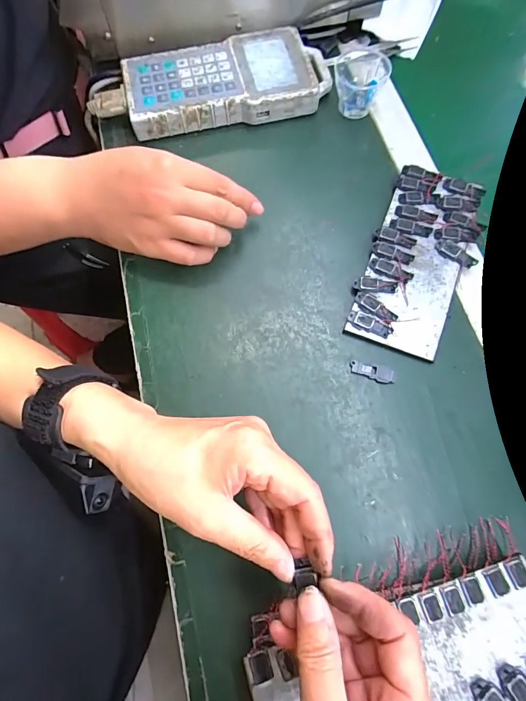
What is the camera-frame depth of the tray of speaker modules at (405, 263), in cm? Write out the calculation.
Opposite edges: (455, 178), (387, 347)
Real size parallel to the image plane ≈ 17.3 cm
Size in the image = √((455 − 387)² + (347 − 178)²) = 182 px
Focal length ≈ 370 px
Depth = focal length × real size ÷ size in the image = 370 × 17.3 ÷ 182 = 35.2 cm
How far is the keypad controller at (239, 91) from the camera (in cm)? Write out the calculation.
Opposite edges: (126, 100), (327, 67)
Real size parallel to the image plane ≈ 22.7 cm
Size in the image = √((327 − 126)² + (100 − 67)²) = 204 px
Depth = focal length × real size ÷ size in the image = 370 × 22.7 ÷ 204 = 41.2 cm
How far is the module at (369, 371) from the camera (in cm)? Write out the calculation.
Opposite edges: (350, 369), (394, 376)
Real size parallel to the image plane ≈ 3.9 cm
Size in the image = √((394 − 350)² + (376 − 369)²) = 45 px
Depth = focal length × real size ÷ size in the image = 370 × 3.9 ÷ 45 = 32.1 cm
